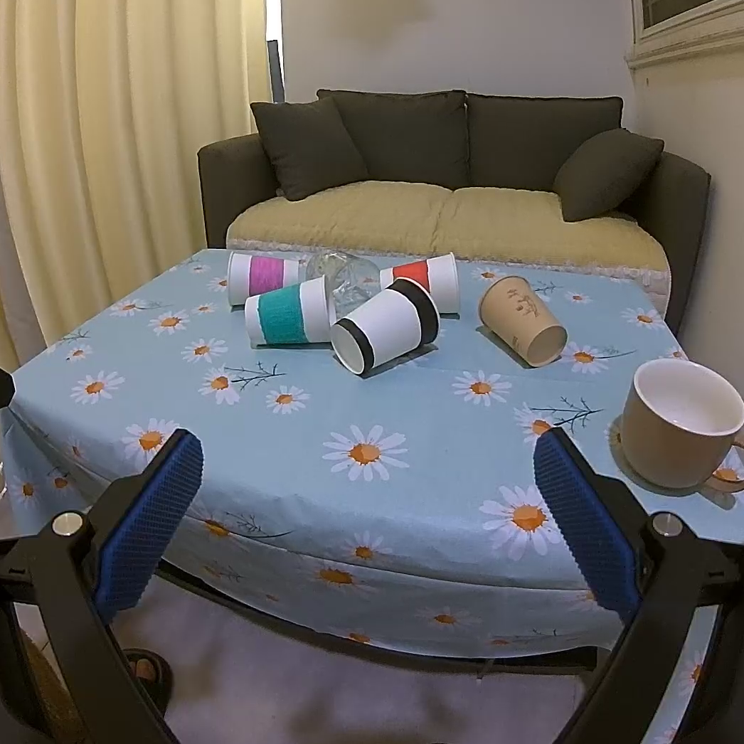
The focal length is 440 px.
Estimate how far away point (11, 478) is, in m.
0.40
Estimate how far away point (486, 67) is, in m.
1.36
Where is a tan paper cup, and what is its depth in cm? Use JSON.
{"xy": [513, 311], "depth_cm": 42.4}
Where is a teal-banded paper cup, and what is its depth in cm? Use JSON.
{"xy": [292, 315], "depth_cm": 44.7}
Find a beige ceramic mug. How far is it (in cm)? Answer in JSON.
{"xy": [676, 427], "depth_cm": 22.6}
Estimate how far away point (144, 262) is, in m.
1.17
